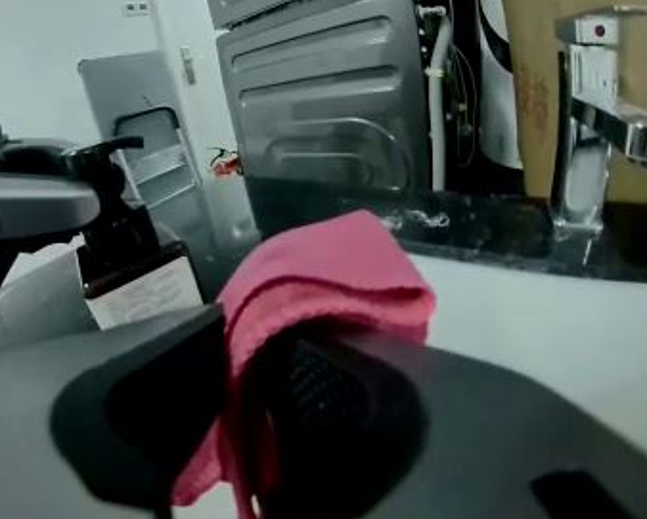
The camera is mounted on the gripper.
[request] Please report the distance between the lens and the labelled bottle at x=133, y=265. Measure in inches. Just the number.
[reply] 6.2
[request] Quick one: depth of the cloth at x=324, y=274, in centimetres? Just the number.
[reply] 10.6
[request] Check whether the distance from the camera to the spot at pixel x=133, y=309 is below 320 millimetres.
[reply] yes
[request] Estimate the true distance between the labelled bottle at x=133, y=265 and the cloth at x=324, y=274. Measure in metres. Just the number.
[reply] 0.126
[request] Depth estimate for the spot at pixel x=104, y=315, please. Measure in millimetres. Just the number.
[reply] 153
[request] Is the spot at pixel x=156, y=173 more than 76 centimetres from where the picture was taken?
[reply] yes
